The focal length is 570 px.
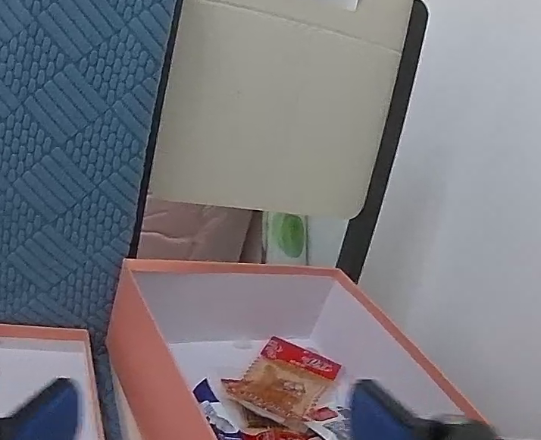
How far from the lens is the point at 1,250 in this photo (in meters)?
0.566

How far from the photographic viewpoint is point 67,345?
0.622m

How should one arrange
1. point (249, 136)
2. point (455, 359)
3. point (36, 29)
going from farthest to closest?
point (455, 359) > point (249, 136) > point (36, 29)

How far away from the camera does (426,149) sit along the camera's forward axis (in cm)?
93.2

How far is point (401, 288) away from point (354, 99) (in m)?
0.384

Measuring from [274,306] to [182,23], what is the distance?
379 mm

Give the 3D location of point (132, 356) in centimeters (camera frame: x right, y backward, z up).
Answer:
(-13.9, -55.5, -13.9)

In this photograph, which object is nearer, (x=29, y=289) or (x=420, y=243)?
(x=29, y=289)

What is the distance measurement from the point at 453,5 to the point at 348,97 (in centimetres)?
35.3

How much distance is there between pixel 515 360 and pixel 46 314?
61.6 centimetres

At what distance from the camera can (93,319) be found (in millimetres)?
629

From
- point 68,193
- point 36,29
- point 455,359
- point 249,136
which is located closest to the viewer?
point 36,29

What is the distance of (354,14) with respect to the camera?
26.50 inches

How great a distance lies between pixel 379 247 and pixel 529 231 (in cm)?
33.9

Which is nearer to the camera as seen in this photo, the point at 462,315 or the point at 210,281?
the point at 210,281

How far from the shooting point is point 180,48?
608mm

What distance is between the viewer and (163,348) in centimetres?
48.6

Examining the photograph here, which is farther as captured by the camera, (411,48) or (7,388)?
(411,48)

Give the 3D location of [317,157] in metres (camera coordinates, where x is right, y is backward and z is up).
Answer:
(0.061, -0.722, 0.080)

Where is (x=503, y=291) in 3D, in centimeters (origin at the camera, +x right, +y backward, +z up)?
(33.3, -75.5, -9.7)

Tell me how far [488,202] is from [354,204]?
21.1 cm

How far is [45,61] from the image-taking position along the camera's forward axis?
1.680 ft

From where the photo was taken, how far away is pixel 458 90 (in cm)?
87.0
